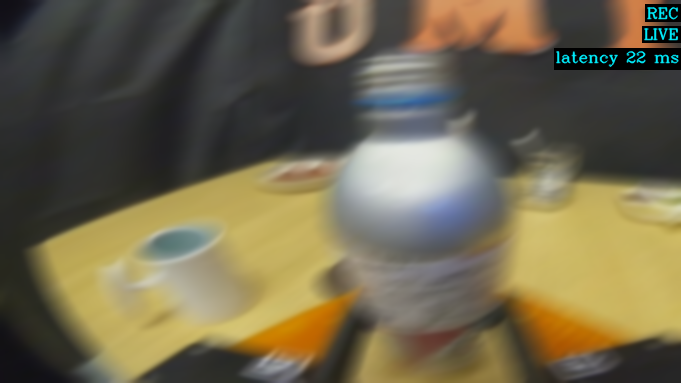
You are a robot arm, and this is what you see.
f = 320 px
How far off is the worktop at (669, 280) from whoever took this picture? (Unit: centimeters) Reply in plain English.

19.8 cm or so.

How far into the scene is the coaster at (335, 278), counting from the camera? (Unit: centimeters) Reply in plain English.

It's about 36.3 cm away.

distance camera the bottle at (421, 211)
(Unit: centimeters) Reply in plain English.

About 8.7 cm from the camera.

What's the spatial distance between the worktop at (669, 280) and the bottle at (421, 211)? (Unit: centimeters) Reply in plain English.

About 36.3 cm.

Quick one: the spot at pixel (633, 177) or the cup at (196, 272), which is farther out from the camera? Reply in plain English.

The spot at pixel (633, 177) is the farther one.

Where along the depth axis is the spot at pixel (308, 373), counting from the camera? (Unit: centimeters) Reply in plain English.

Somewhere near 8.4 cm.

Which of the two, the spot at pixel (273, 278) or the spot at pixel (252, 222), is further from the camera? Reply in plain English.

The spot at pixel (252, 222).

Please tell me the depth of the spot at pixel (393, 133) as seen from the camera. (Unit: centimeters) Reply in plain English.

It's 9.4 cm away.

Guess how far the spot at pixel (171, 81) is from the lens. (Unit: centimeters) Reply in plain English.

Estimated at 92.2 cm.

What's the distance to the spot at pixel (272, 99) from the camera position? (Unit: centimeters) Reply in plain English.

The camera is 110.6 cm from the spot at pixel (272, 99).

